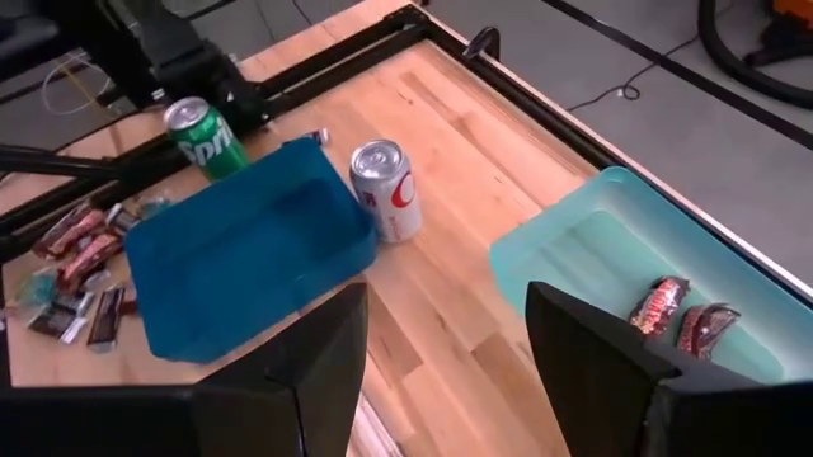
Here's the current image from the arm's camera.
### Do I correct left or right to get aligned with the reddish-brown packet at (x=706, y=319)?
right

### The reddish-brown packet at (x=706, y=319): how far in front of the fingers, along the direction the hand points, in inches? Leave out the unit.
9.1

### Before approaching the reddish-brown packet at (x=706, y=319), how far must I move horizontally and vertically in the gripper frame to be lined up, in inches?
right by 10.2; down by 6.2

